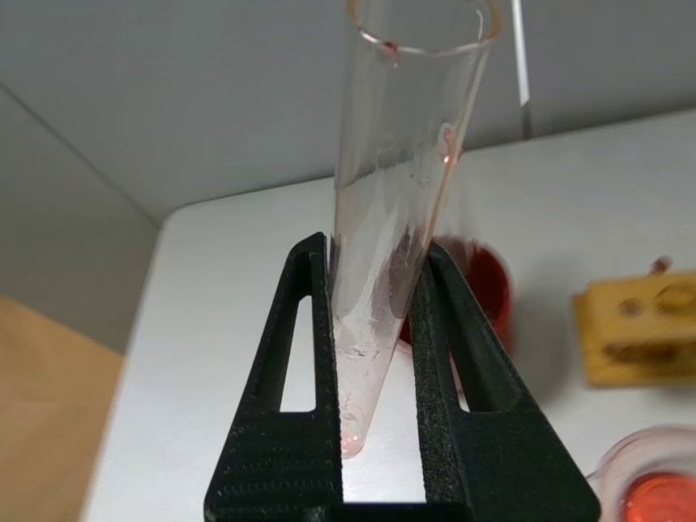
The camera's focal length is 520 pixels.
Q: How far into the scene is point column 30, row 318, counting from the camera, in meters? Number only.
A: 1.803
Q: Which lies at a shorter distance from the camera: the container at column 605, row 469 or point column 546, row 21?
A: container at column 605, row 469
Q: Quick one: point column 277, row 473 or the dark red cup at column 492, row 281, which is farther out from the camera?
A: dark red cup at column 492, row 281
Q: Where along the depth axis is point column 559, row 125, counting from the camera, in meters? Number only.
A: 0.466
Q: Give me the direct distance from the container at column 605, row 469 to the dark red cup at column 492, row 281. Measure in meters. Number only.
A: 0.131
Q: Please compare point column 177, row 94 and point column 399, row 435 and say which is nearer to the camera.
A: point column 399, row 435
Q: How far into the scene is point column 272, row 80, counting from the camera, in meters? Number only.
A: 0.430
